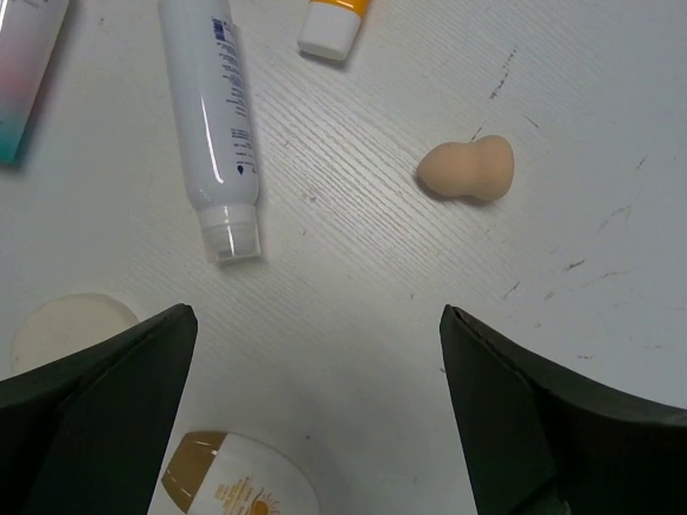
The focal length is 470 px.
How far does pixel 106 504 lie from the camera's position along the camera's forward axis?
9.3cm

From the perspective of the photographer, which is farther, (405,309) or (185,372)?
(405,309)

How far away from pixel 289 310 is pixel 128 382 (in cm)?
20.1

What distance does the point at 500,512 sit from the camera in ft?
0.320

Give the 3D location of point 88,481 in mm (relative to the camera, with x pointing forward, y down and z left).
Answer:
(86, 43, 49)

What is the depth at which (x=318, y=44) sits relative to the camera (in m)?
0.291

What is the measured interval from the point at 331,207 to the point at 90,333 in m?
0.179

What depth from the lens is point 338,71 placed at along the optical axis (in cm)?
30.7

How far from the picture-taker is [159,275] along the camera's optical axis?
30.5cm

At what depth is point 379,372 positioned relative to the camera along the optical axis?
30.2cm

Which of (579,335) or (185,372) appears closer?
(185,372)

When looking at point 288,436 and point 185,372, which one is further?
point 288,436

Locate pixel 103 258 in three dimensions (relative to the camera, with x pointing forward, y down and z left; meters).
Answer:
(0.306, 0.001, 0.160)

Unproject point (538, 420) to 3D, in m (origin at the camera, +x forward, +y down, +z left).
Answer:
(0.080, 0.028, -0.034)

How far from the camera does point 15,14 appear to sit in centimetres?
27.2

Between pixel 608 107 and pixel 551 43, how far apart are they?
0.184ft

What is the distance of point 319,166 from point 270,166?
32mm

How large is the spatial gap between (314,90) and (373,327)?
0.161m

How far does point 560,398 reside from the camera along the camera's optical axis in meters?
0.077

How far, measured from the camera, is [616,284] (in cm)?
30.2

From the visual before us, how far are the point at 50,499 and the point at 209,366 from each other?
0.234 m
